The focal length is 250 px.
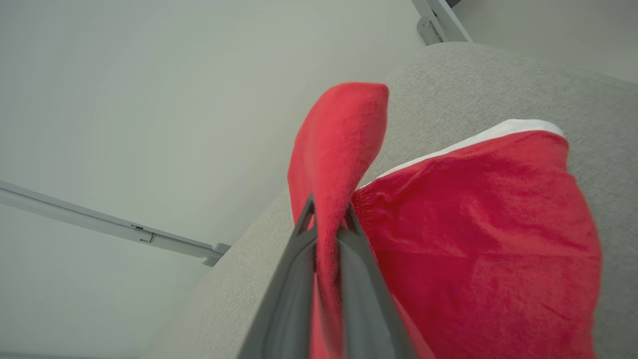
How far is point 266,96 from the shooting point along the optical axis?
1.927ft

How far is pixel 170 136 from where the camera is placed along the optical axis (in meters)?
0.572

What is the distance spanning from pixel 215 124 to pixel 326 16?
351 mm

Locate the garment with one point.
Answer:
(341,139)

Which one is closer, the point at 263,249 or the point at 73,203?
the point at 263,249

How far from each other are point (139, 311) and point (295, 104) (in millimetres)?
944

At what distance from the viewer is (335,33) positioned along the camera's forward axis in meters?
0.547

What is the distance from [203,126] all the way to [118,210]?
13.08 inches

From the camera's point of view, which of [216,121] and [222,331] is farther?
[216,121]

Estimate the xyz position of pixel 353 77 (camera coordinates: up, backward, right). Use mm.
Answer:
(252, -615, 89)

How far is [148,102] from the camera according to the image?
1.682 feet

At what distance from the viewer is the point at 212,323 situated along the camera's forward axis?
1.122 feet

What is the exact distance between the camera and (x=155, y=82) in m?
0.495

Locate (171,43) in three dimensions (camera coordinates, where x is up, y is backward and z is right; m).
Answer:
(0.259, -0.463, -0.282)

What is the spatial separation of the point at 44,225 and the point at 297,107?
698mm

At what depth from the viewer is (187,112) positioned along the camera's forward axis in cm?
55.2

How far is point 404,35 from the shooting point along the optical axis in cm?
59.6

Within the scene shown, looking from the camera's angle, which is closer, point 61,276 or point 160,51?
point 160,51
